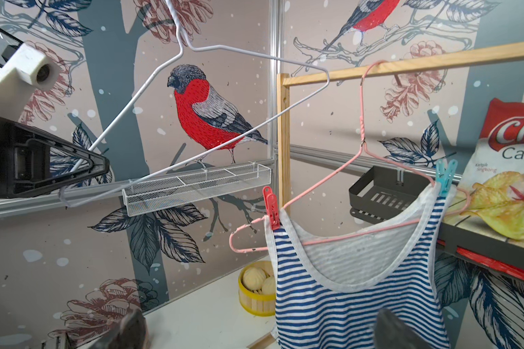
To push the teal clothespin seen at (444, 172) away from the red clothespin seen at (268, 196), should I put my hand on the left or right side of the teal clothespin seen at (444, 172), as seen from the camera?
left

If the camera image is displayed rotated a half-turn, which side, left or right, would the red clothespin seen at (268, 196) be on relative to the teal clothespin seen at (444, 172)?
right

